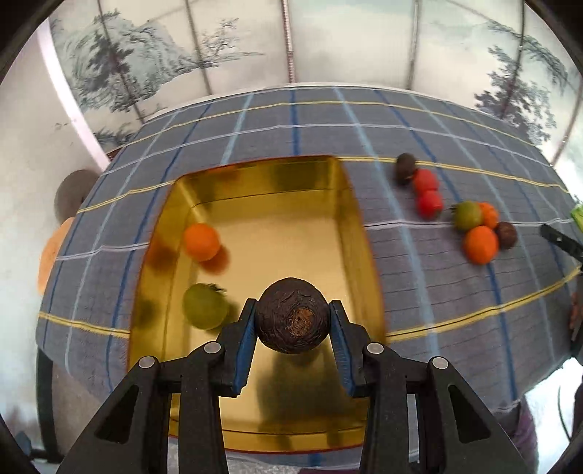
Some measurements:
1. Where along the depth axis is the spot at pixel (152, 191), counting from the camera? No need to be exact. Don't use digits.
eleven inches
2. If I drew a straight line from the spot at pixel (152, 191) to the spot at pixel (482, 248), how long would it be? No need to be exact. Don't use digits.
seventeen inches
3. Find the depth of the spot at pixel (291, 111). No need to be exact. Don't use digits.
fifteen inches
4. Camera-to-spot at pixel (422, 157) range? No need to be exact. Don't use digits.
eleven inches
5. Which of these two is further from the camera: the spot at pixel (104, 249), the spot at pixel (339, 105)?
the spot at pixel (339, 105)
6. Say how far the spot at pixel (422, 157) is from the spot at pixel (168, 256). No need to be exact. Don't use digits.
fourteen inches
